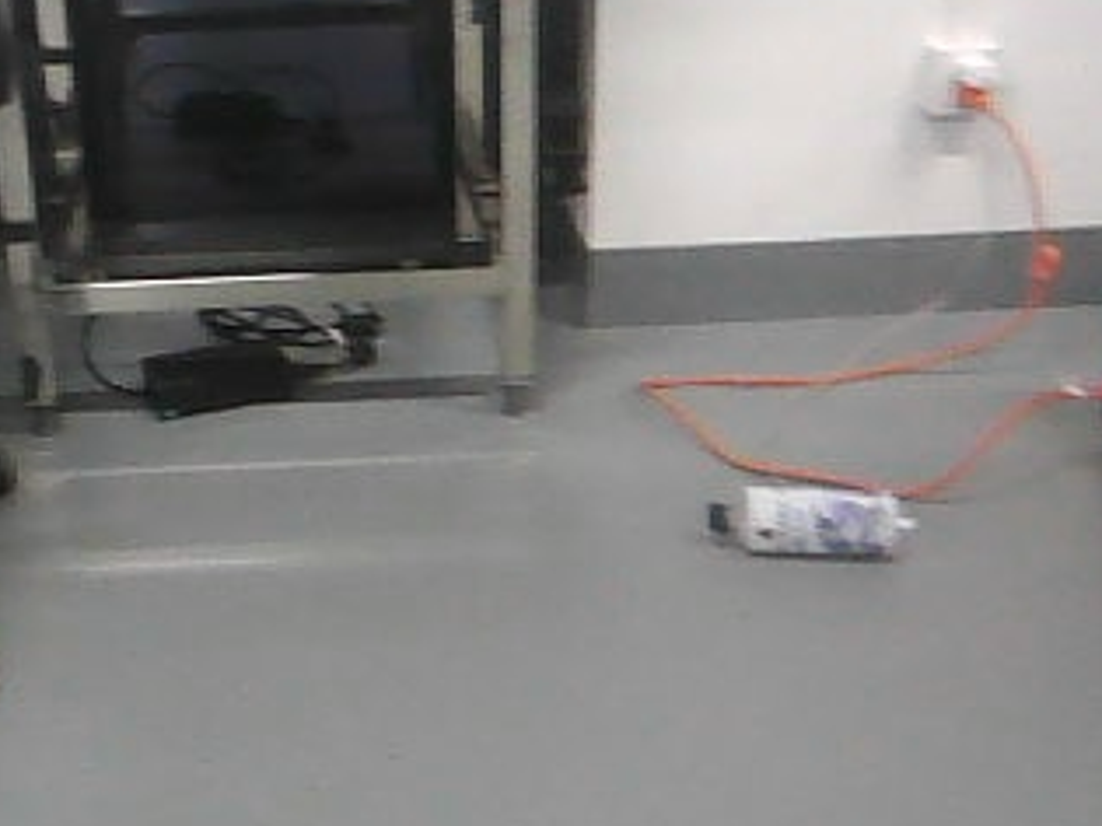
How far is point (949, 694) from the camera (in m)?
1.548
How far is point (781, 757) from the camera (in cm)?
149.0
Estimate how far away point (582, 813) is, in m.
1.415
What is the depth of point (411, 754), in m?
1.506
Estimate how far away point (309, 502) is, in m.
1.922
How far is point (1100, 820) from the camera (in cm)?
139.8
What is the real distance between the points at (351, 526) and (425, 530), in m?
0.087
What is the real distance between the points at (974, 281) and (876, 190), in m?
0.174
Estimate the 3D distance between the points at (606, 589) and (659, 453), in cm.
26.1
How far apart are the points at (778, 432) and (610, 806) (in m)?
0.701
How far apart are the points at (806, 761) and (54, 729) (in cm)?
65.9
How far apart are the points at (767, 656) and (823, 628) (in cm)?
7.0
